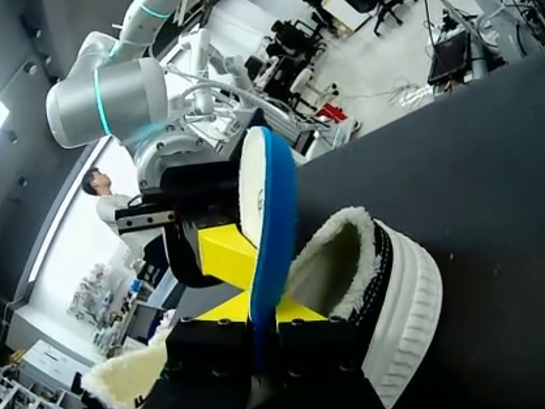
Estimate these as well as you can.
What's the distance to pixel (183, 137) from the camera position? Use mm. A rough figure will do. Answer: 275 millimeters.
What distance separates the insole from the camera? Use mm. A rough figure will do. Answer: 92 millimeters.
